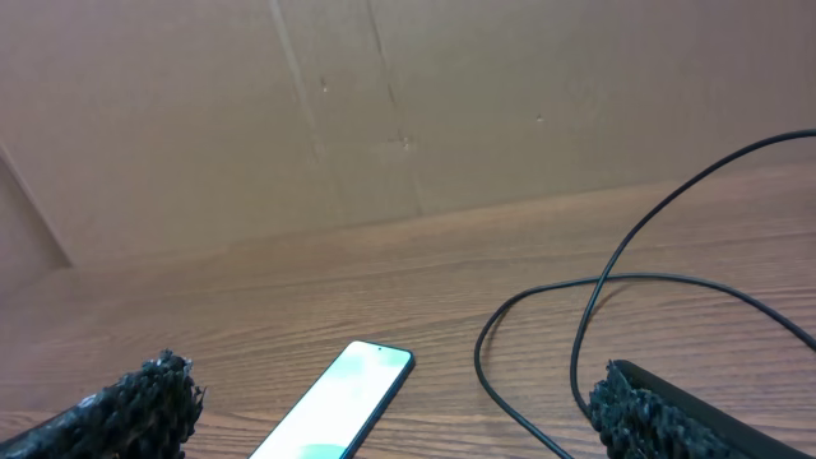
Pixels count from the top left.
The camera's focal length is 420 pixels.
The up/down offset of the phone located at (321,431) from the tool axis, in the gripper frame, is eight inches down.
From the lens, the phone located at (321,431) is about twelve inches away.
To center on the phone located at (321,431), the arm must translate left.
